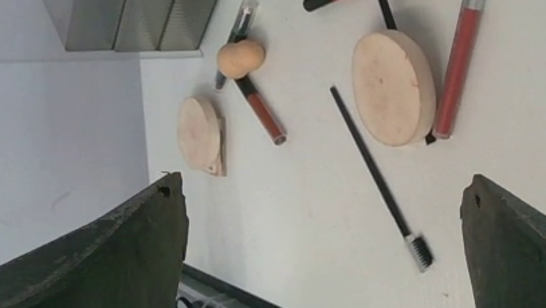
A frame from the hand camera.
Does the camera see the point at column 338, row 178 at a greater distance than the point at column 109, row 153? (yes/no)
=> no
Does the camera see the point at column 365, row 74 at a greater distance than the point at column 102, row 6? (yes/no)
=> no
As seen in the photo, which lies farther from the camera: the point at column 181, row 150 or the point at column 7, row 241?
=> the point at column 7, row 241
